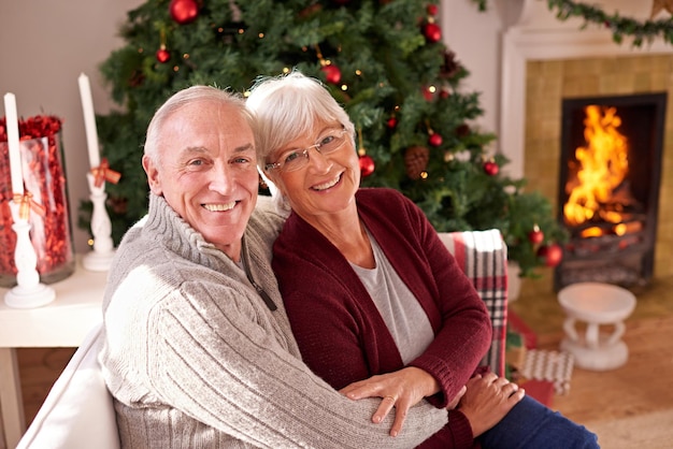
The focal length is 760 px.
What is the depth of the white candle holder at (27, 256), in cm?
182.4
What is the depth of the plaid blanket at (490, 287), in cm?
182.9
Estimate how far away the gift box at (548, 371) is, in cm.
293.2
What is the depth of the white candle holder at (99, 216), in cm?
208.8
